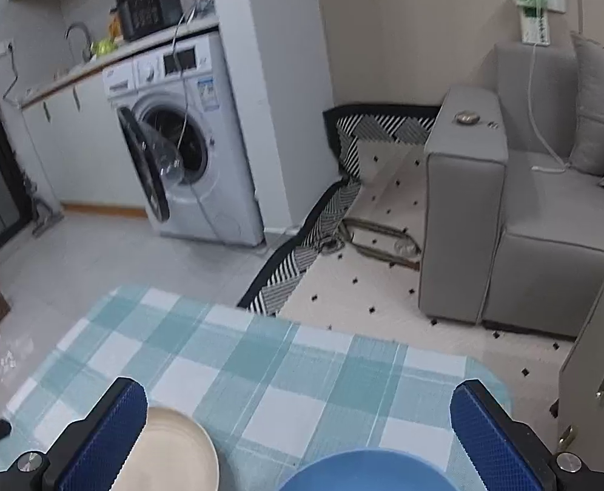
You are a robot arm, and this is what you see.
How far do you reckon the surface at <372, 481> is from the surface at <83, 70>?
approximately 1.89 m
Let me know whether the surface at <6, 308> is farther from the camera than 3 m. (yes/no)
no
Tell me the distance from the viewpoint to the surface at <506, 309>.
approximately 0.87 m
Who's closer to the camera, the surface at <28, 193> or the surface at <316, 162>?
the surface at <316, 162>
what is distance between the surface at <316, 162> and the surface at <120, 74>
approximately 0.88 m
